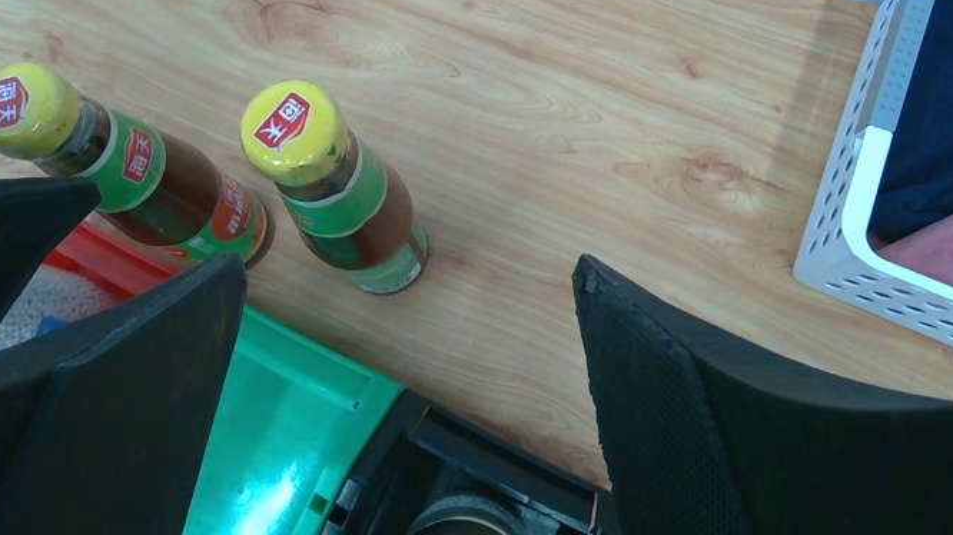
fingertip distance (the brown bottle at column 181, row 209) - 6.7 in
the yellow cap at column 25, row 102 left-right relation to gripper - left
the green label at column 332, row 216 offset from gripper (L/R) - left by 1.1 in
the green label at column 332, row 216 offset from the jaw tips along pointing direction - 2.3 in
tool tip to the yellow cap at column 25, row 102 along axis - 2.8 in
